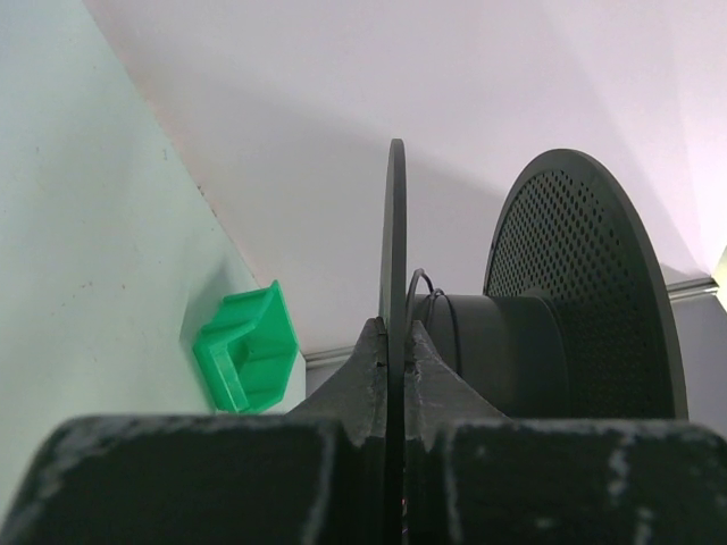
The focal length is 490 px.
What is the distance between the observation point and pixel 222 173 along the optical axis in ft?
2.454

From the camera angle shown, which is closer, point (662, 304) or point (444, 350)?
point (662, 304)

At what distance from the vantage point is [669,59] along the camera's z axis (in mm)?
634

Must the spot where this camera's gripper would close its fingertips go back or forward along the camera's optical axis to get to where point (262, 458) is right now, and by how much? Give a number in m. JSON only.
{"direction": "back", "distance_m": 0.115}

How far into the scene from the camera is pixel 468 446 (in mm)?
33

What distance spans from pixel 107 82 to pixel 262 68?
0.177 m

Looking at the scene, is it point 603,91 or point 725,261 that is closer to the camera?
point 603,91

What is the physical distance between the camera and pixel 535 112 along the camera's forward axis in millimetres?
691

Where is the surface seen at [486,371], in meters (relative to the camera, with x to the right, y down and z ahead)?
(0.043, 0.034, 0.165)

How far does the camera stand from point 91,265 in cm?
47.3

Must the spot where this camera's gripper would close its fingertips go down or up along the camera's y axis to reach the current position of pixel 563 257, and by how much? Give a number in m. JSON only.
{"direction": "up", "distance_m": 0.025}

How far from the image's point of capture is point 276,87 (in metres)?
0.650

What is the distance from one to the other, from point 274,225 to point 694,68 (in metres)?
0.674

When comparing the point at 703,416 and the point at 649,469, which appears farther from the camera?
the point at 703,416

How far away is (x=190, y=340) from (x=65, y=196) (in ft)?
0.752

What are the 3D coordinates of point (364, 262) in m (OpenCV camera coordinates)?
(0.003, -0.018, 0.921)

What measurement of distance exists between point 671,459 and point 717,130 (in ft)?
2.991

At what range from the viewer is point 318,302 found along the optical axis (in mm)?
1000

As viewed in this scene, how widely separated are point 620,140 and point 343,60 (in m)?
0.446

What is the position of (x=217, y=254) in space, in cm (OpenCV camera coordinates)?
(-21.7, -2.6, 75.2)

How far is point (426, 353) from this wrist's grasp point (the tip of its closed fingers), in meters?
0.036

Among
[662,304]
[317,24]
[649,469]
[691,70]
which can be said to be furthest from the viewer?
[691,70]

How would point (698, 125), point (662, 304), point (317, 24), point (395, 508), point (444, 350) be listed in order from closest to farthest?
point (395, 508), point (662, 304), point (444, 350), point (317, 24), point (698, 125)

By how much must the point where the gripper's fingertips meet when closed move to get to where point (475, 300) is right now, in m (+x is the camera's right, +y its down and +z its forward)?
(0.033, -0.008, 0.039)

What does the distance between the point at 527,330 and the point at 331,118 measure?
578 millimetres

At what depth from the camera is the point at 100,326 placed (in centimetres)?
46.7

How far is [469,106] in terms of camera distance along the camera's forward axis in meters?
0.682
